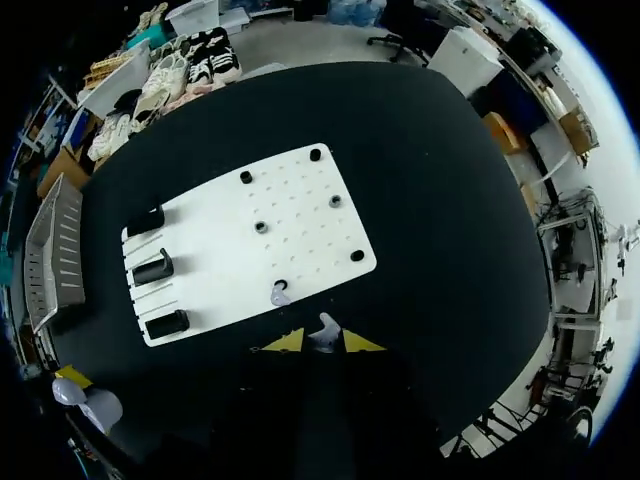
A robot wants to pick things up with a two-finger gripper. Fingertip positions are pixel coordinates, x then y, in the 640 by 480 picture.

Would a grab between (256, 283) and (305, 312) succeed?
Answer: Yes

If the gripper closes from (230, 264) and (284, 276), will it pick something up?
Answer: No

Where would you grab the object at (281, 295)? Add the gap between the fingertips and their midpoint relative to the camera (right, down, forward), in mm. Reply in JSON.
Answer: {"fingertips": [[262, 310], [301, 281]], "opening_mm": 47, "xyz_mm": [-41, 43, 196]}

